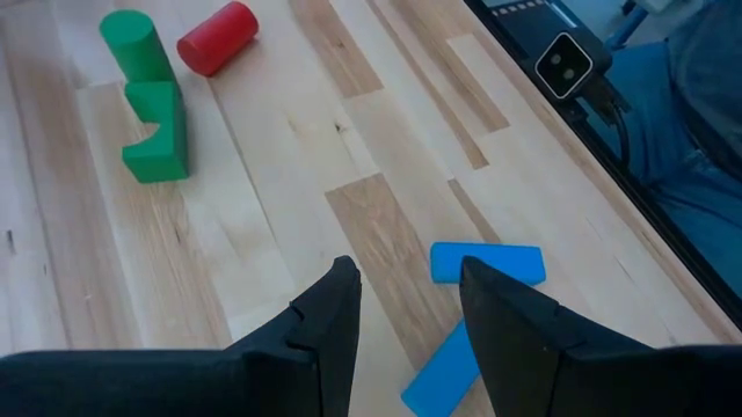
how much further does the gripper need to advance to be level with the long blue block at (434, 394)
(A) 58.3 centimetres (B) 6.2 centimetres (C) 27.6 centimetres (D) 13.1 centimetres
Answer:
(B)
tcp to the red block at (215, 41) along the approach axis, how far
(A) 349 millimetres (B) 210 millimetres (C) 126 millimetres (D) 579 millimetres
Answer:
(B)
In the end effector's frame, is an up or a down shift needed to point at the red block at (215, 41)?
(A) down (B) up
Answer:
(B)
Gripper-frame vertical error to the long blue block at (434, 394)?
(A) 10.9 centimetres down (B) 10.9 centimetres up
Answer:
(A)
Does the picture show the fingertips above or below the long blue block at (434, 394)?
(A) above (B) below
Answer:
(A)
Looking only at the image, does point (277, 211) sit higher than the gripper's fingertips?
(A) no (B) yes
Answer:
(B)
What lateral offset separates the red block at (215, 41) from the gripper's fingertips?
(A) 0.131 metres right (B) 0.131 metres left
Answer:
(B)
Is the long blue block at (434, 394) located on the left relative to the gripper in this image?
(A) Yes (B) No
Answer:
(B)
